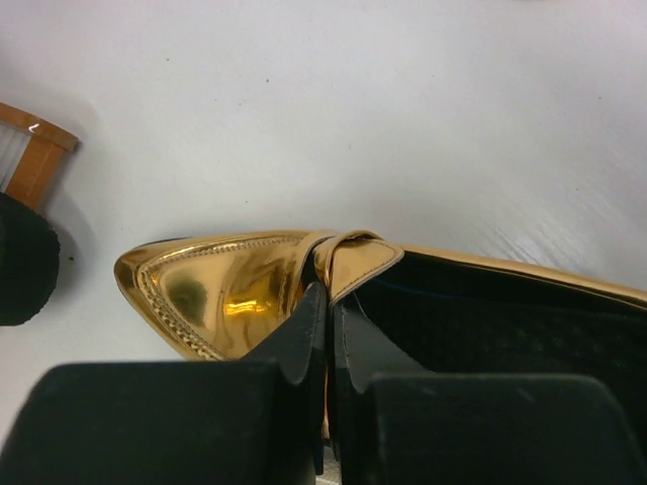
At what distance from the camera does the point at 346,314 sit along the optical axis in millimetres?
109

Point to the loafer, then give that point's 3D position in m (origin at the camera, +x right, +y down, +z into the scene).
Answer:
(217, 288), at (-0.055, 0.023, 0.195)

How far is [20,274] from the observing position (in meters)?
0.214

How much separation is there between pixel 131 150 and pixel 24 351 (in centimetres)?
15.4

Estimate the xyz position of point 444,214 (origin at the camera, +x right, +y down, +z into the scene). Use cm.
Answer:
(6.5, -1.6, 22.1)

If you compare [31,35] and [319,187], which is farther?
[31,35]

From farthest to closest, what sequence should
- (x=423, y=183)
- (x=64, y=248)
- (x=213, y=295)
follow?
(x=64, y=248) > (x=423, y=183) > (x=213, y=295)

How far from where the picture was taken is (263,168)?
0.819 feet

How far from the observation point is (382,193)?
231mm

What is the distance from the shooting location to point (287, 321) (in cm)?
10.4

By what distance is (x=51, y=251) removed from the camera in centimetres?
23.0

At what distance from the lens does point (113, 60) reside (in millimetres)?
290

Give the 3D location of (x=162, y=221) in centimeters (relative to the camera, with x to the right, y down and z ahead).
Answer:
(-10.9, -1.4, 25.8)

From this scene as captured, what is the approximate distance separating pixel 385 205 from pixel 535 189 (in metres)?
0.081

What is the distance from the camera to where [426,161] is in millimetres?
229

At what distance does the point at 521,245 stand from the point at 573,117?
78mm

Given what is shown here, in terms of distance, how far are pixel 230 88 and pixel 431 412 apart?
0.272 metres

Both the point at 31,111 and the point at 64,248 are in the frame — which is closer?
the point at 64,248
